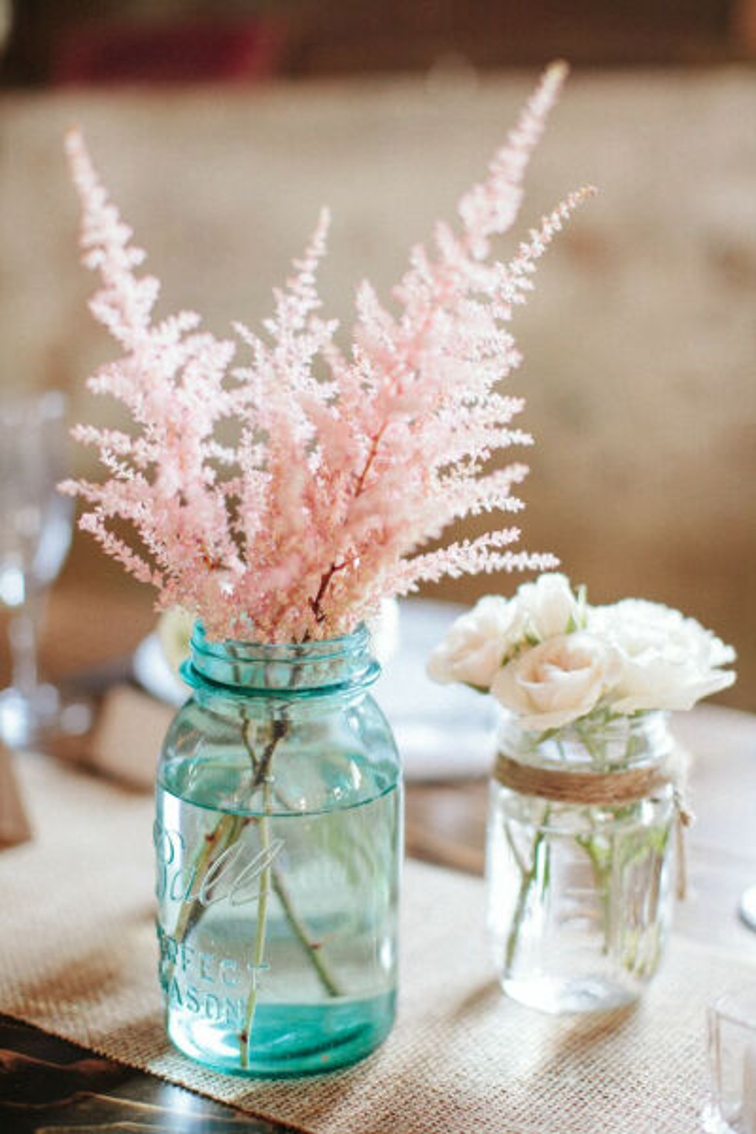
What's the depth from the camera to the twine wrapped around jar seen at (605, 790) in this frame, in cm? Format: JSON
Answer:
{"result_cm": 85.4}
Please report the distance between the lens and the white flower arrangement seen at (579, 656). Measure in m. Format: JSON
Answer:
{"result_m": 0.823}
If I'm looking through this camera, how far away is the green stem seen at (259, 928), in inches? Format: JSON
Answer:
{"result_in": 31.8}
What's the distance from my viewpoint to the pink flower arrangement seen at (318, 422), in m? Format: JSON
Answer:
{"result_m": 0.747}
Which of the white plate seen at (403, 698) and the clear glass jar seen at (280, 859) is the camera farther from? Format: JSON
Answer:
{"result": "white plate"}
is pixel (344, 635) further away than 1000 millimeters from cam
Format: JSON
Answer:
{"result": false}
